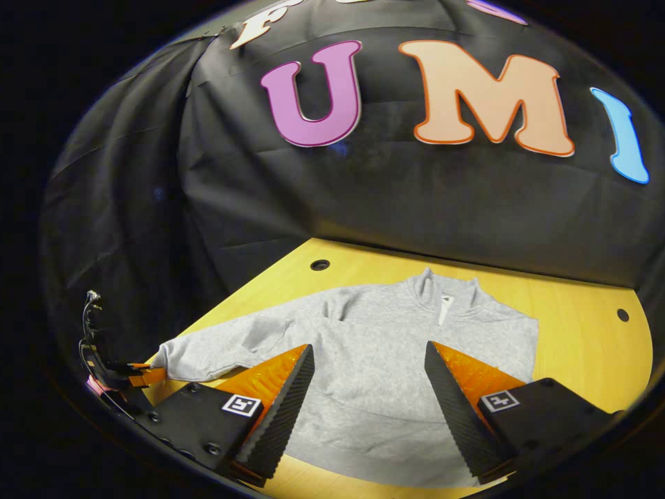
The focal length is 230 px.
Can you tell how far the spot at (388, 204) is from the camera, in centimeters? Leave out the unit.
52.8
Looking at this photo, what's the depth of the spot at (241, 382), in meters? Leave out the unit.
0.093
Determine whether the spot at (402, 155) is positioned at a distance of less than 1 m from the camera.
Yes.
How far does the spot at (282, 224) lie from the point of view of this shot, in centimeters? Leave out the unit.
72.3
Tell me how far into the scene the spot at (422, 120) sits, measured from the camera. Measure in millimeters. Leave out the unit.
366
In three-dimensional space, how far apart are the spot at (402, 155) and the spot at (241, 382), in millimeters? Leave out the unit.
510
